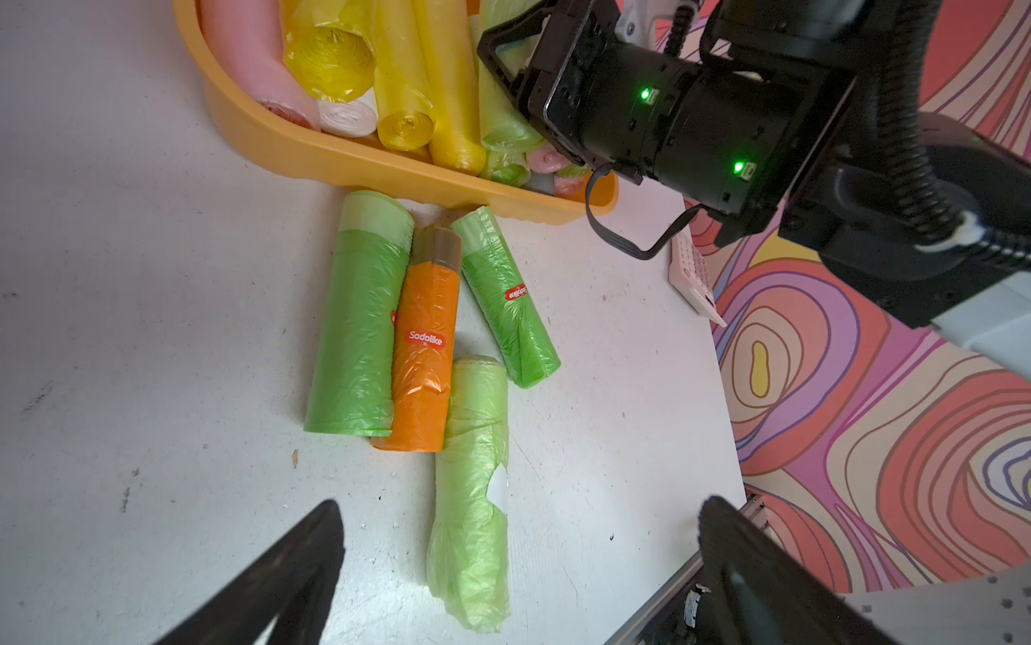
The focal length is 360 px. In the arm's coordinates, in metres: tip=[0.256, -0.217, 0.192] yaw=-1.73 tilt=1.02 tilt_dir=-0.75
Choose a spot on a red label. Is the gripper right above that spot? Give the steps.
Red label: pixel (416, 337)
Where the gripper would land: (323, 477)
Offset right in the image ~ 0.035 m
Offset up in the image ~ 0.081 m
Image right, in the arm's axes = (cos(yaw), sin(yaw)) = (cos(-1.73), sin(-1.73)) = (-0.159, -0.987)
Image up, in the arm's axes = (-sin(yaw), cos(yaw)) = (0.987, -0.159)
Move = offset right * image right + offset up * image up = 0.035 * (-0.159, -0.987) + 0.081 * (0.987, -0.159) = (0.074, -0.047) m
Goal = tip + move = (0.256, -0.217) + (0.074, -0.047) = (0.330, -0.264) m
Distance to move = sqrt(0.074**2 + (-0.047)**2) = 0.088 m
Lined up (within 0.02 m)? 0.088 >= 0.02, so no
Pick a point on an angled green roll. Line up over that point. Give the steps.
Angled green roll: pixel (492, 276)
Where the gripper would land: (323, 477)
Offset right in the image ~ 0.097 m
Offset up in the image ~ 0.140 m
Image right, in the arm's axes = (cos(yaw), sin(yaw)) = (cos(-1.73), sin(-1.73)) = (-0.159, -0.987)
Image up, in the arm's axes = (-sin(yaw), cos(yaw)) = (0.987, -0.159)
Move = offset right * image right + offset up * image up = 0.097 * (-0.159, -0.987) + 0.140 * (0.987, -0.159) = (0.123, -0.118) m
Goal = tip + move = (0.256, -0.217) + (0.123, -0.118) = (0.379, -0.335) m
Distance to move = sqrt(0.123**2 + (-0.118)**2) = 0.170 m
Lined up to begin with (within 0.02 m)? 0.170 >= 0.02, so no
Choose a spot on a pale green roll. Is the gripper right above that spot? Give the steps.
Pale green roll: pixel (467, 554)
Where the gripper would land: (323, 477)
Offset right in the image ~ 0.076 m
Offset up in the image ~ -0.044 m
Image right, in the arm's axes = (cos(yaw), sin(yaw)) = (cos(-1.73), sin(-1.73)) = (-0.159, -0.987)
Image up, in the arm's axes = (-sin(yaw), cos(yaw)) = (0.987, -0.159)
Move = offset right * image right + offset up * image up = 0.076 * (-0.159, -0.987) + (-0.044) * (0.987, -0.159) = (-0.056, -0.068) m
Goal = tip + move = (0.256, -0.217) + (-0.056, -0.068) = (0.200, -0.285) m
Distance to move = sqrt((-0.056)**2 + (-0.068)**2) = 0.088 m
Lined up (within 0.02 m)? 0.088 >= 0.02, so no
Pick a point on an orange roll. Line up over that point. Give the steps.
Orange roll: pixel (427, 307)
Where the gripper would land: (323, 477)
Offset right in the image ~ 0.039 m
Offset up in the image ~ 0.099 m
Image right, in the arm's axes = (cos(yaw), sin(yaw)) = (cos(-1.73), sin(-1.73)) = (-0.159, -0.987)
Image up, in the arm's axes = (-sin(yaw), cos(yaw)) = (0.987, -0.159)
Move = offset right * image right + offset up * image up = 0.039 * (-0.159, -0.987) + 0.099 * (0.987, -0.159) = (0.092, -0.054) m
Goal = tip + move = (0.256, -0.217) + (0.092, -0.054) = (0.348, -0.271) m
Distance to move = sqrt(0.092**2 + (-0.054)**2) = 0.107 m
Lined up to begin with (within 0.02 m)? 0.107 >= 0.02, so no
